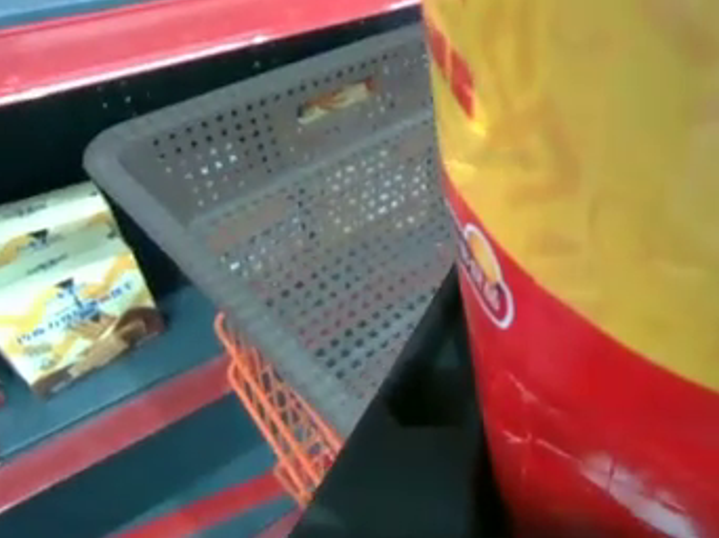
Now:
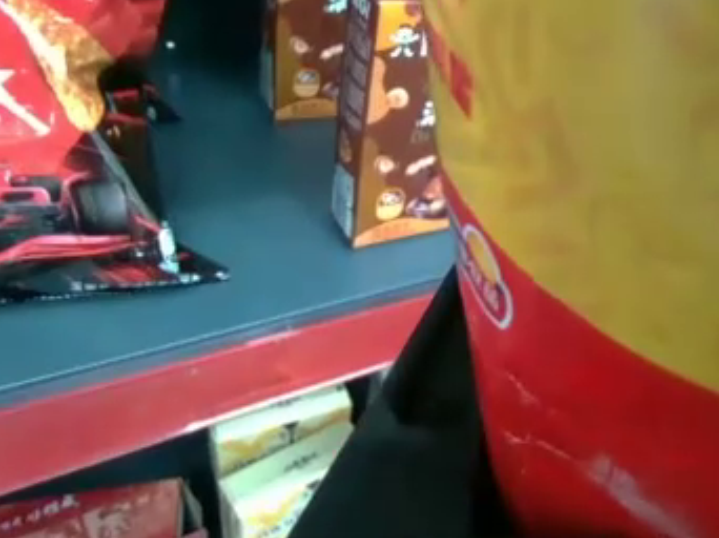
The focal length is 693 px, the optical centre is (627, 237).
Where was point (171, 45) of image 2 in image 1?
out of view
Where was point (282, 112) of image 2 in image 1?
out of view
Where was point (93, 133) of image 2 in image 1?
out of view
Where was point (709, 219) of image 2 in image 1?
moved
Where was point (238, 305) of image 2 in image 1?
out of view
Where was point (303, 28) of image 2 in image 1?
out of view
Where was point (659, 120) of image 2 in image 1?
moved
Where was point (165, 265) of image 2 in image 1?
out of view
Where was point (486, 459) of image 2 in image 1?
on the gripper
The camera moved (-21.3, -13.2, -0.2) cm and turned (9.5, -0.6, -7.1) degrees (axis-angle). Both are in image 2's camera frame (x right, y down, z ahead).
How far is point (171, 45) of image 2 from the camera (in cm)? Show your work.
Match in image 1: out of view, so can't triangulate
Depth ≈ 48.5 cm
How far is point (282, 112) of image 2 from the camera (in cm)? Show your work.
Match in image 1: out of view, so can't triangulate
Depth ≈ 49.3 cm
